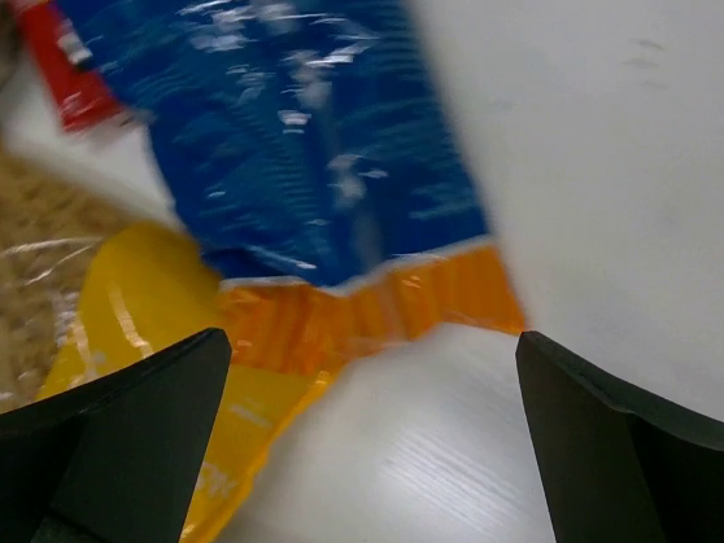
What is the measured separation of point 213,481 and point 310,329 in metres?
0.102

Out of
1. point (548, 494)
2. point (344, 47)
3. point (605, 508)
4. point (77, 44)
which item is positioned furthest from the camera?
point (77, 44)

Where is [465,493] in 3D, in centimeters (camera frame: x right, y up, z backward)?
(6.5, -14.0, -31.5)

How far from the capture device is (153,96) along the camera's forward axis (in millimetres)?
270

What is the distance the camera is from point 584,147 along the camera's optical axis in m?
0.288

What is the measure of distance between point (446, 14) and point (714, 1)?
5.85 inches

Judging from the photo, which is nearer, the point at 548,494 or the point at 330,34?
the point at 548,494

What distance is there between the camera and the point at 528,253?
297 millimetres

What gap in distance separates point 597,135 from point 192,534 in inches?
12.49

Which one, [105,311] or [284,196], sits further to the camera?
[105,311]

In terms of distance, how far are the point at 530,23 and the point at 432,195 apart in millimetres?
127

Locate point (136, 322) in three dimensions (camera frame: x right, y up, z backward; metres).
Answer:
(-0.122, -0.028, -0.283)

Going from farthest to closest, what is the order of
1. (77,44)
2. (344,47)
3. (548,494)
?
(77,44), (344,47), (548,494)

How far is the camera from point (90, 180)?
0.329 m

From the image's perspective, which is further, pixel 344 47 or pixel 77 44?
pixel 77 44

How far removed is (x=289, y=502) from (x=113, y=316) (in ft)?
0.526

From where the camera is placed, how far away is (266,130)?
10.06 inches

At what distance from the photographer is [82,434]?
83 mm

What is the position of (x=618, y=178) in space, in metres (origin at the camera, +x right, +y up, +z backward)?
(0.149, 0.054, -0.287)

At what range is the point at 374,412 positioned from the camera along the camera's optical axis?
318 millimetres

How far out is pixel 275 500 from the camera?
13.05 inches

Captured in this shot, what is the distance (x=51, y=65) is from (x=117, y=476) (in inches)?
11.43

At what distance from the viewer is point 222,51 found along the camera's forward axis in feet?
0.843
